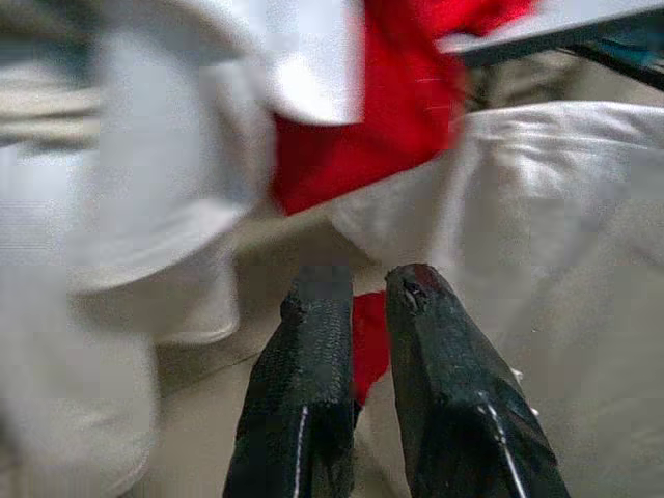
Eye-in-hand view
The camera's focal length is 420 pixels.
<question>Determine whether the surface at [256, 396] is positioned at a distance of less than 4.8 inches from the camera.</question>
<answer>Yes</answer>
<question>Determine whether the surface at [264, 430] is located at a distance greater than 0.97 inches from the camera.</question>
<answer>Yes</answer>
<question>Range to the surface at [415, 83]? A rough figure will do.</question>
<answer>8 inches</answer>
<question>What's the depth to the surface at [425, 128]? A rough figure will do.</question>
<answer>8 inches</answer>
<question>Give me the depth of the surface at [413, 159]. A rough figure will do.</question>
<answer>8 inches</answer>
